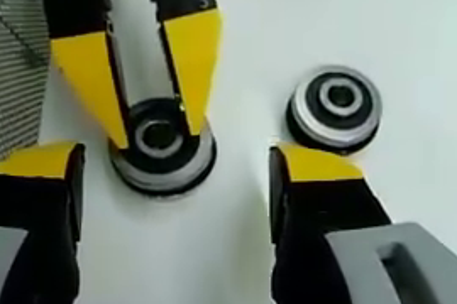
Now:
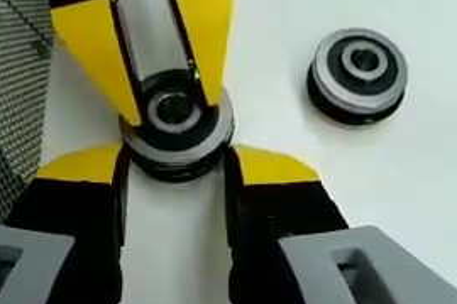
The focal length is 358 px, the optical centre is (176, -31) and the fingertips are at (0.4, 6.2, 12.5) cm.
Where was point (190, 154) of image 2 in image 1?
[172, 177]
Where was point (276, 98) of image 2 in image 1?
[256, 128]
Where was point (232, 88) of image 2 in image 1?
[214, 120]
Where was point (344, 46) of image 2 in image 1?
[322, 82]
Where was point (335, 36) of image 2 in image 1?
[315, 72]
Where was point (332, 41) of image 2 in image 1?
[311, 77]
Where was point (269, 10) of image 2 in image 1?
[254, 44]
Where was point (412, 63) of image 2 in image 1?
[386, 98]
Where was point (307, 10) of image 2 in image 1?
[290, 44]
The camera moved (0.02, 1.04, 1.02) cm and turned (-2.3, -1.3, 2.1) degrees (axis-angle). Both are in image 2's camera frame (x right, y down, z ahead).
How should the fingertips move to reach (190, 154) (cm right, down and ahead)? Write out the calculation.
Same point in image 1: (172, 177)
Lens distortion: too large to triangulate
Depth by eye ≈ 10.7 cm
Right of the camera ≈ 0.5 cm
Down from the camera ≈ 6.1 cm
From the fingertips = (right, down, depth) - fingertips = (0.5, 6.1, 10.7) - (0.4, 6.2, 12.5) = (0.1, -0.1, -1.8) cm
Between the fingers? yes
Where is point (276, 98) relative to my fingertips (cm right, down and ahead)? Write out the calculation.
Same point in image 1: (256, 128)
Lens distortion: too large to triangulate
Depth by eye ≈ 14.0 cm
Right of the camera ≈ 4.2 cm
Down from the camera ≈ 5.5 cm
From the fingertips = (right, down, depth) - fingertips = (4.2, 5.5, 14.0) - (0.4, 6.2, 12.5) = (3.8, -0.7, 1.5) cm
Between the fingers? maybe
